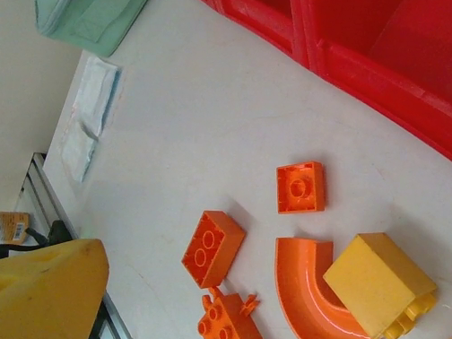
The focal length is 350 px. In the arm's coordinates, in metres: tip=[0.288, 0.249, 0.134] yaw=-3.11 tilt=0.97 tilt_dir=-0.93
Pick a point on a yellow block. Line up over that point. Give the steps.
Yellow block: at (381, 285)
Going straight down, the gripper lands at: (428, 245)
Gap right in the picture ≈ -0.014 m
Gap up in the picture ≈ -0.018 m
Picture right, in the arm's axes = (cos(yaw), sin(yaw)) = (cos(-3.11), sin(-3.11)) = (-1.000, -0.032)
Picture up, in the arm's axes = (-sin(yaw), cos(yaw)) = (0.032, -1.000)
Move = gap right × picture right + gap up × picture up = -0.014 × (-1.000, -0.032) + (-0.018) × (0.032, -1.000) = (0.013, 0.018) m
Goal = tip + move = (0.288, 0.249) + (0.013, 0.018) = (0.301, 0.267) m
Distance to move = √(0.013² + 0.018²) = 0.022 m
Lined up already (within 0.02 m)? 0.022 ≥ 0.02, so no
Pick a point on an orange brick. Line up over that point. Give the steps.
Orange brick: at (213, 247)
Going straight down, the gripper lands at: (428, 245)
Gap right in the picture ≈ -0.149 m
Gap up in the picture ≈ -0.006 m
Picture right, in the arm's axes = (cos(yaw), sin(yaw)) = (cos(-3.11), sin(-3.11)) = (-1.000, -0.032)
Picture up, in the arm's axes = (-sin(yaw), cos(yaw)) = (0.032, -1.000)
Move = gap right × picture right + gap up × picture up = -0.149 × (-1.000, -0.032) + (-0.006) × (0.032, -1.000) = (0.149, 0.011) m
Goal = tip + move = (0.288, 0.249) + (0.149, 0.011) = (0.437, 0.260) m
Distance to move = √(0.149² + 0.011²) = 0.149 m
Lined up already (within 0.02 m)? 0.149 ≥ 0.02, so no
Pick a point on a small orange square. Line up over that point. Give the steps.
Small orange square: at (300, 186)
Going straight down, the gripper lands at: (428, 245)
Gap right in the picture ≈ -0.077 m
Gap up in the picture ≈ 0.036 m
Picture right, in the arm's axes = (cos(yaw), sin(yaw)) = (cos(-3.11), sin(-3.11)) = (-1.000, -0.032)
Picture up, in the arm's axes = (-sin(yaw), cos(yaw)) = (0.032, -1.000)
Move = gap right × picture right + gap up × picture up = -0.077 × (-1.000, -0.032) + 0.036 × (0.032, -1.000) = (0.078, -0.034) m
Goal = tip + move = (0.288, 0.249) + (0.078, -0.034) = (0.366, 0.215) m
Distance to move = √(0.078² + (-0.034)²) = 0.085 m
Lined up already (within 0.02 m)? 0.085 ≥ 0.02, so no
